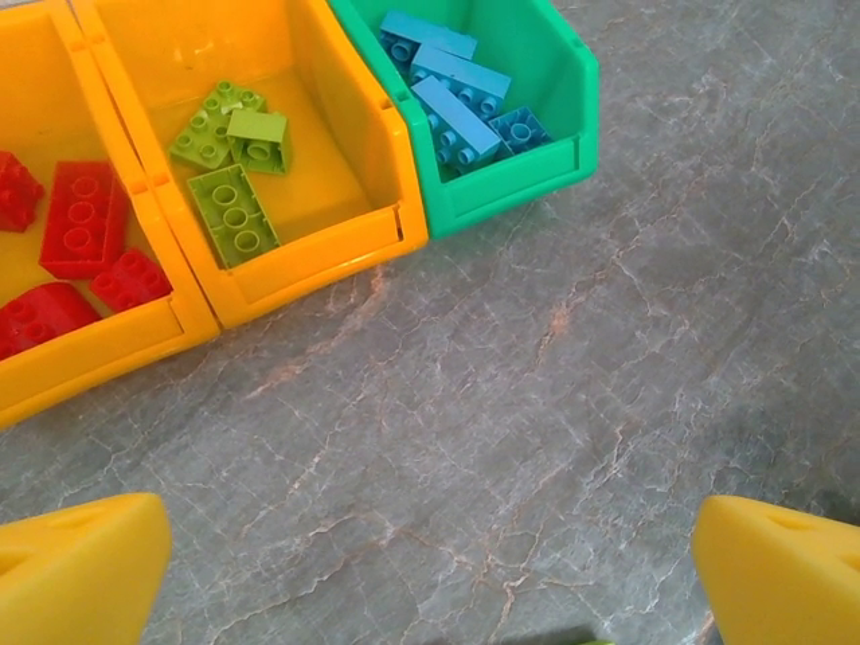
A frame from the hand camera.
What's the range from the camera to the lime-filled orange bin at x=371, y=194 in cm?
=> Around 32.5 centimeters.
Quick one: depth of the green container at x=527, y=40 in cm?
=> Maybe 32.4 centimeters.
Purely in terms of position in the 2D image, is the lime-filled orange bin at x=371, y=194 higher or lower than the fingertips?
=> In the 2D image, the lime-filled orange bin at x=371, y=194 appears higher than the fingertips.
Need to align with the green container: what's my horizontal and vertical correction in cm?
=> Shift it 5.8 centimeters to the right and 8.8 centimeters up.
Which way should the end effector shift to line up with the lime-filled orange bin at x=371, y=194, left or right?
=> Hmm, left.
